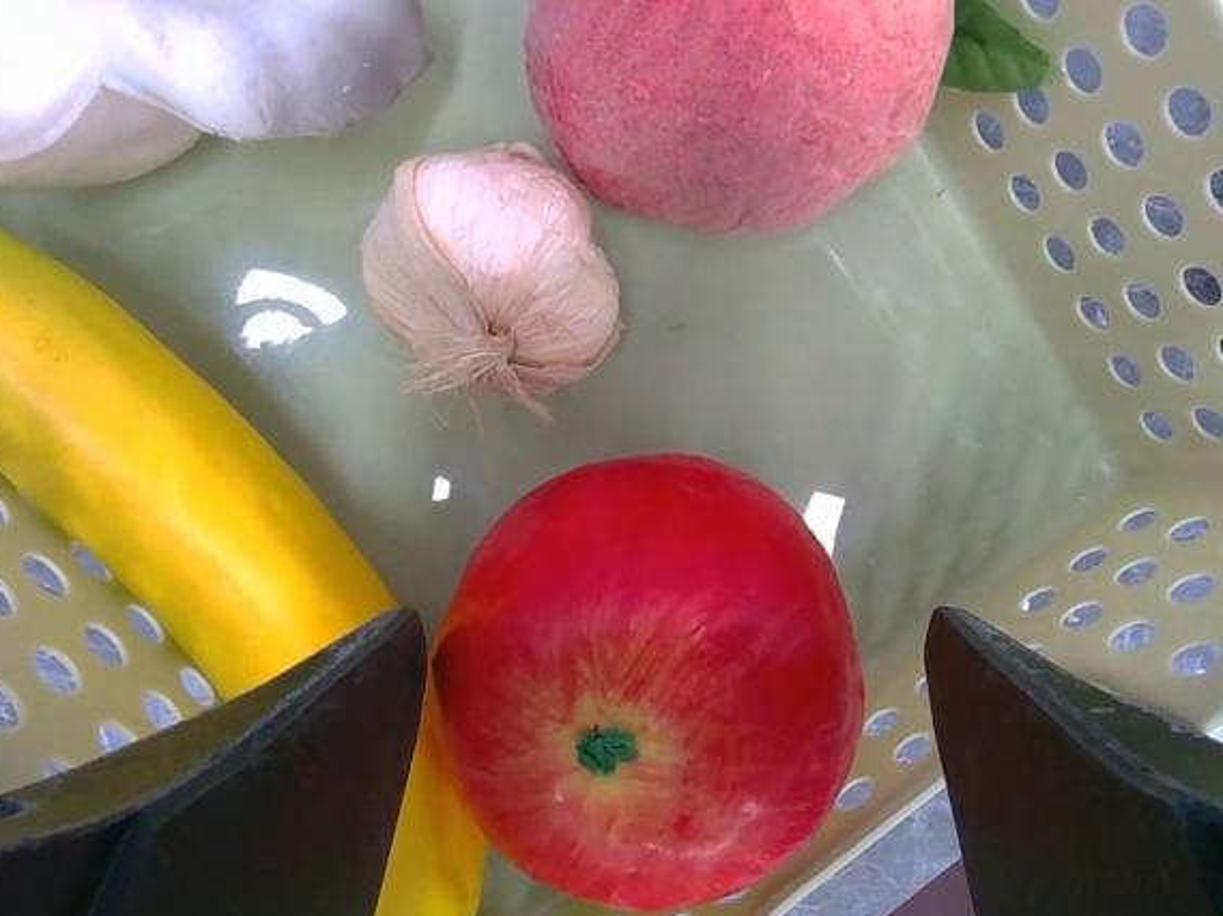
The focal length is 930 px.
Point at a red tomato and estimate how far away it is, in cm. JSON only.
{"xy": [652, 680], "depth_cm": 13.0}
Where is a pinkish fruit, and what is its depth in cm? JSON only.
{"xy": [740, 91], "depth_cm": 14.6}
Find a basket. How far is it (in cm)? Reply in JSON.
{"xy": [1135, 431], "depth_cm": 20.9}
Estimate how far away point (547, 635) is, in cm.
13.2
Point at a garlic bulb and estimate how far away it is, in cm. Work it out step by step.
Location: (493, 267)
Endpoints: (384, 322), (598, 243)
Size in the image = sqrt((598 - 384)^2 + (322 - 243)^2) = 228 px
Real size ≈ 3.9 cm
Depth = focal length * real size / size in the image = 930 * 3.9 / 228 = 15.9 cm
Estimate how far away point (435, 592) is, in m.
0.20
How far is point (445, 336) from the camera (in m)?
0.16
